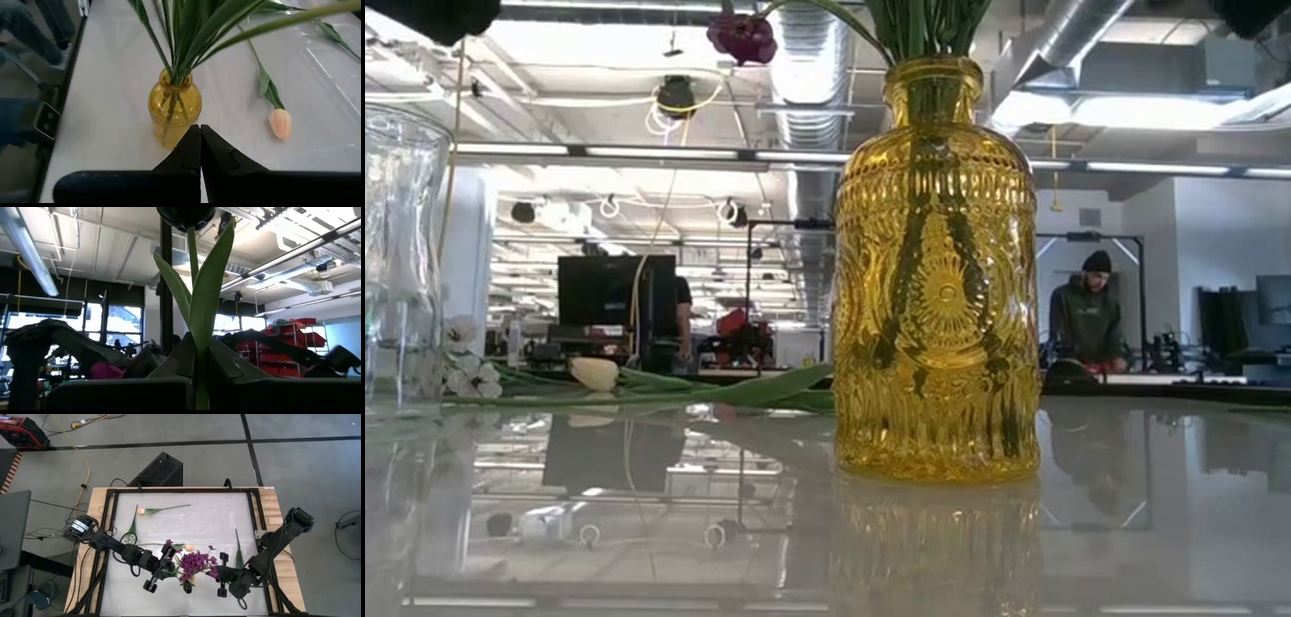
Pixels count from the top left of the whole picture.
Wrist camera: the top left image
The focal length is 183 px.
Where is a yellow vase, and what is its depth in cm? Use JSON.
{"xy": [175, 110], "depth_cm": 19.6}
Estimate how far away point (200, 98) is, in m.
0.22
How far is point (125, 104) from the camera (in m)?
0.31
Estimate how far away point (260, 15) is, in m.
0.48
